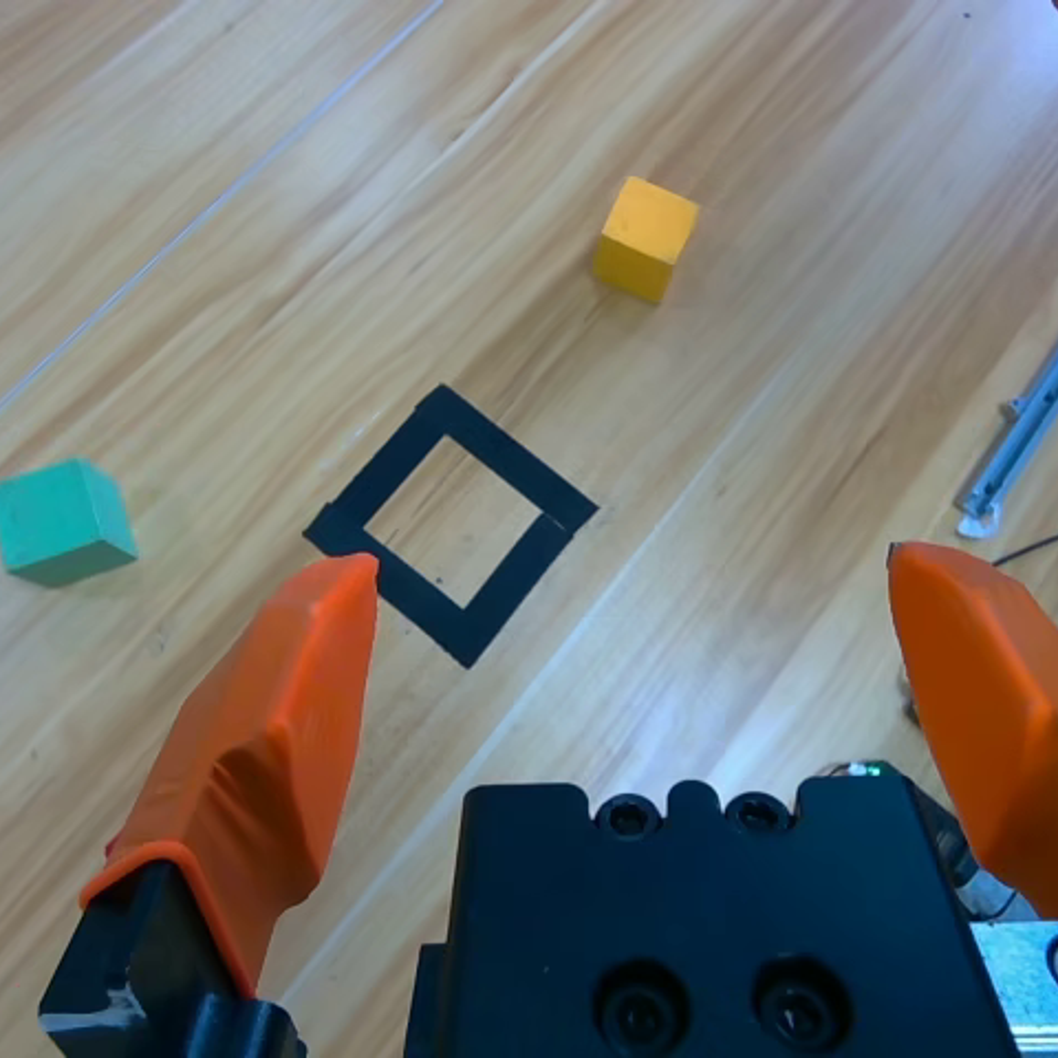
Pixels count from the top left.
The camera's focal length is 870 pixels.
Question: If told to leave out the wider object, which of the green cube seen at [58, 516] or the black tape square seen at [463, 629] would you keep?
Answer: the green cube

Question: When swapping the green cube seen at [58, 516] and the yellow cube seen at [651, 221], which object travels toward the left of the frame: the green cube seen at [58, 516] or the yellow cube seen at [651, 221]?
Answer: the yellow cube

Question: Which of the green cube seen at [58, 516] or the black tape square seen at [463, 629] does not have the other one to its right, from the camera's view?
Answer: the black tape square

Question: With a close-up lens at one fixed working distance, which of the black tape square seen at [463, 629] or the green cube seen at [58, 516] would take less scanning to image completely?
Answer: the green cube

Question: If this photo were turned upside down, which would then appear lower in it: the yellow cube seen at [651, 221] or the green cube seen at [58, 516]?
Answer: the yellow cube

